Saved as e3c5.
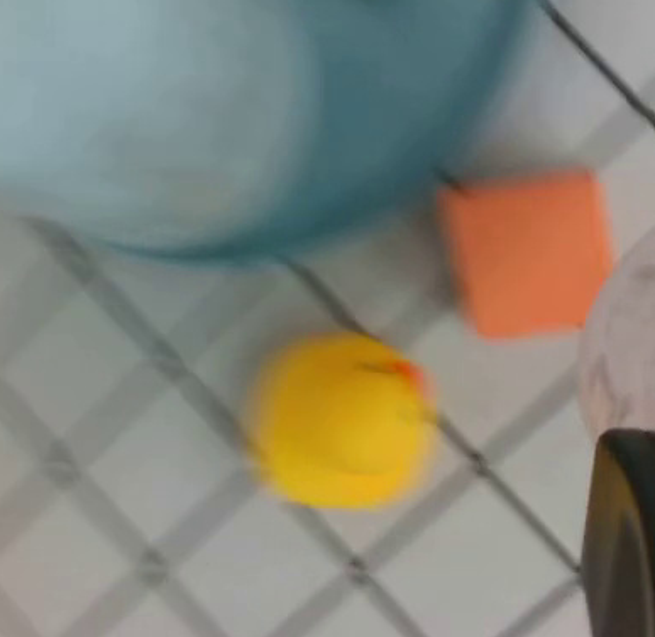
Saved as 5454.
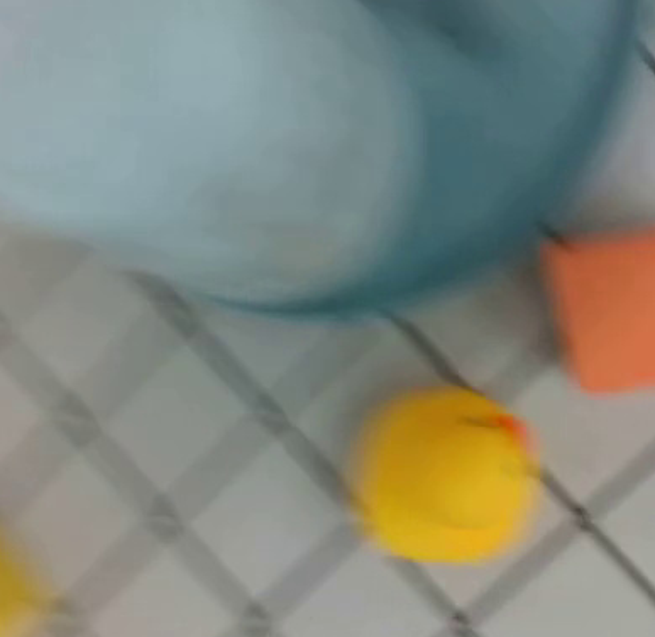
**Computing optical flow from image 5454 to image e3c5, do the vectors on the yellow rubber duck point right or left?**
Left.

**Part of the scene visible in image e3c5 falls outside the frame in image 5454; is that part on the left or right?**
Right.

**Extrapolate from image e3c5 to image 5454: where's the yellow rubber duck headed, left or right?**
Right.

